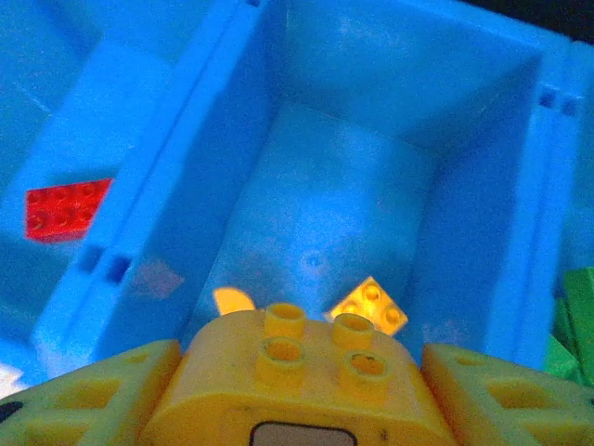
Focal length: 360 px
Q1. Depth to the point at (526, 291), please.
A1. 5.4 inches

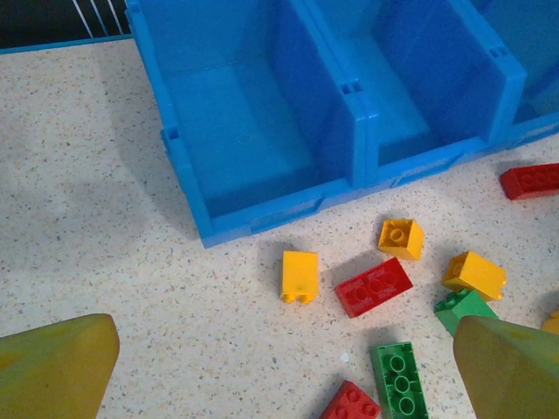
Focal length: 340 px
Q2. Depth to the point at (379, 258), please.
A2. 13.5 inches

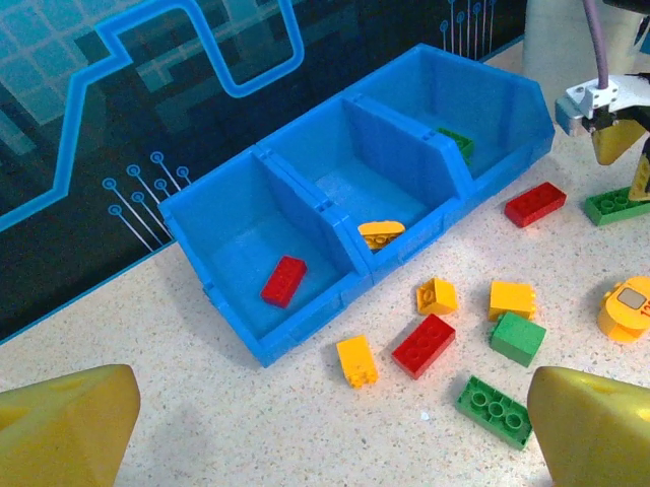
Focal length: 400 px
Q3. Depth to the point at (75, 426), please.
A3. 2.9 inches

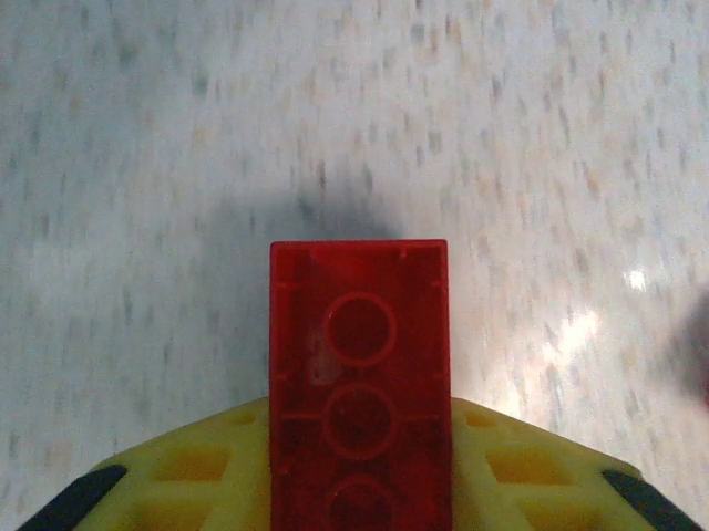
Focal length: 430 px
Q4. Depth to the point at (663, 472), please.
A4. 4.4 inches

